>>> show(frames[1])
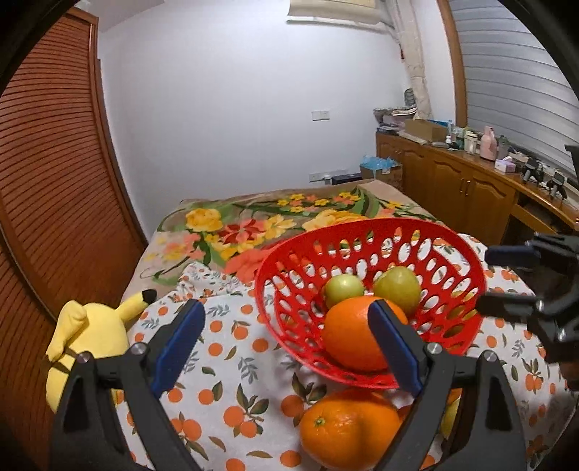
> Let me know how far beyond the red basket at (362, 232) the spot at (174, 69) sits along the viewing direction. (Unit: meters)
0.99 meters
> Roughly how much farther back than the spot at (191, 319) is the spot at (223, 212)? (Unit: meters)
1.10 meters
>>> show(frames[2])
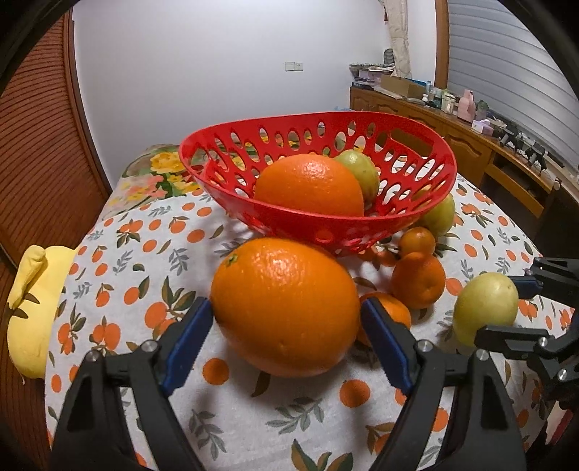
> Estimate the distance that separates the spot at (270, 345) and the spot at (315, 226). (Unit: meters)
0.06 meters
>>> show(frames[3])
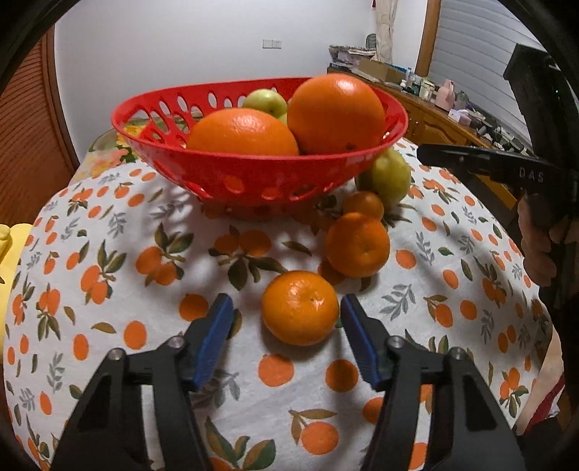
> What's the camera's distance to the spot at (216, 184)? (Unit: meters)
0.11 meters
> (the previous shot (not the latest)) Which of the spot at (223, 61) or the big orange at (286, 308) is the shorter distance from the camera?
the big orange at (286, 308)
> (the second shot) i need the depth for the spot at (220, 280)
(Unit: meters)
0.10 meters
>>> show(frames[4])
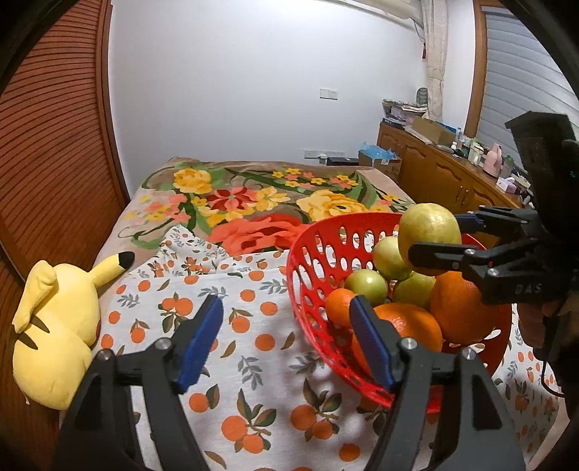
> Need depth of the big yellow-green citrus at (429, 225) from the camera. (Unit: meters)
0.14 meters
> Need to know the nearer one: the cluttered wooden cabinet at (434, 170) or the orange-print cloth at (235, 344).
the orange-print cloth
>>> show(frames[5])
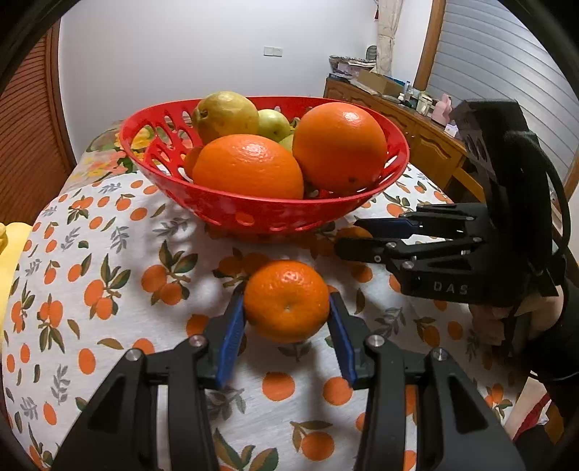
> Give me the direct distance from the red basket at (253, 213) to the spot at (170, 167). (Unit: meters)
0.13 meters
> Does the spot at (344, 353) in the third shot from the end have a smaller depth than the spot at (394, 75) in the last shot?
yes
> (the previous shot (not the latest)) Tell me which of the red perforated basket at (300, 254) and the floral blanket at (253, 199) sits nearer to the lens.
the red perforated basket
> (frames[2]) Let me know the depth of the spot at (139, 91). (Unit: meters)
1.27 meters
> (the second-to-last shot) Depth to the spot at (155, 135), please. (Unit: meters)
1.58 meters
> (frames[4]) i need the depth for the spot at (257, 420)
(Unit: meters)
0.15 meters
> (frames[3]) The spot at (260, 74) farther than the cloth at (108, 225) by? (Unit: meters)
1.43 meters
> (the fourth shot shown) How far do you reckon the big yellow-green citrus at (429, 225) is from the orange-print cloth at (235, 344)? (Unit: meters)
0.22 meters
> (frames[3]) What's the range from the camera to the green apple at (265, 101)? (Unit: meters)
0.21 meters
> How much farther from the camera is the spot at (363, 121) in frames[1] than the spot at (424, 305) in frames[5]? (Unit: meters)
1.73 meters
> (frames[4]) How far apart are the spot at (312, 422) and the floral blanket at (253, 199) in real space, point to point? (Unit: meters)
0.91 meters
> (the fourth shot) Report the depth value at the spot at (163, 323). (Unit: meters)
0.22 meters
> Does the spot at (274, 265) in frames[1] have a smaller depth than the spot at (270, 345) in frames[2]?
no
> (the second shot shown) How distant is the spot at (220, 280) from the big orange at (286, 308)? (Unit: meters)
0.04 meters
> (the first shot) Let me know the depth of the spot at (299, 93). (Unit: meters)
1.67 meters
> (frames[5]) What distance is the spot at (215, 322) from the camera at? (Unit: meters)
0.09 meters
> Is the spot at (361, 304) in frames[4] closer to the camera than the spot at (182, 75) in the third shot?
yes
